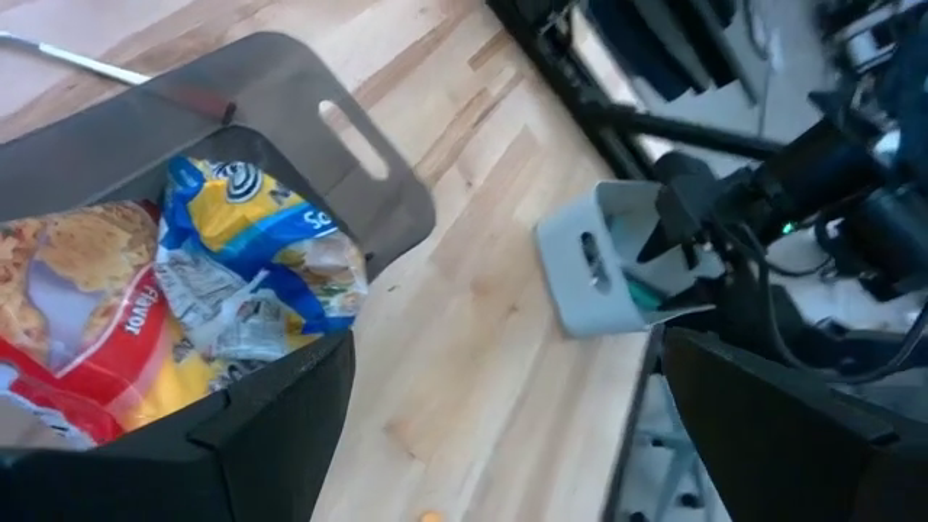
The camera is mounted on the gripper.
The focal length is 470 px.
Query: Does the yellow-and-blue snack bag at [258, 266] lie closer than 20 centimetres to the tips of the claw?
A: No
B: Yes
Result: B
